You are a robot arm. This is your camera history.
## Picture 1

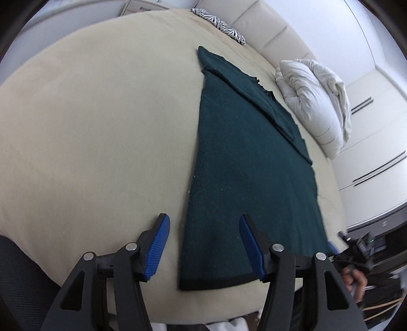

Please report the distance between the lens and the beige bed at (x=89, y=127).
11 centimeters

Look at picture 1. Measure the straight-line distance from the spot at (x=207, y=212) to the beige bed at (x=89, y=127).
13 centimeters

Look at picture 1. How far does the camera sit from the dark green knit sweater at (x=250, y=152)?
23 centimeters

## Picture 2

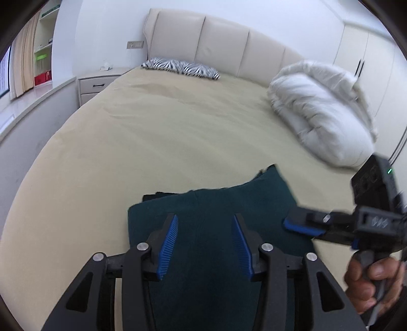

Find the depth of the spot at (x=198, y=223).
19 centimeters

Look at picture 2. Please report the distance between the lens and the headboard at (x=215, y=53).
110 centimeters

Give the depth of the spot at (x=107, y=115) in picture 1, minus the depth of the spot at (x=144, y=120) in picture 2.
-24 centimeters

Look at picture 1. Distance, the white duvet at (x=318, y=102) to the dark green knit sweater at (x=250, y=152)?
70 centimeters

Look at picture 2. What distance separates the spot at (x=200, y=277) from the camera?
14 centimeters

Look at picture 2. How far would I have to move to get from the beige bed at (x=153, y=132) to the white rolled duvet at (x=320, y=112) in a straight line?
55 centimeters

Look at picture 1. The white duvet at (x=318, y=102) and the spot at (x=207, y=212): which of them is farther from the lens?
The white duvet at (x=318, y=102)

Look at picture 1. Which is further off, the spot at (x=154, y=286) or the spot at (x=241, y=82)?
The spot at (x=241, y=82)

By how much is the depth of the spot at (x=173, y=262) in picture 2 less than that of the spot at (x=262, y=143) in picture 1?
12 centimeters

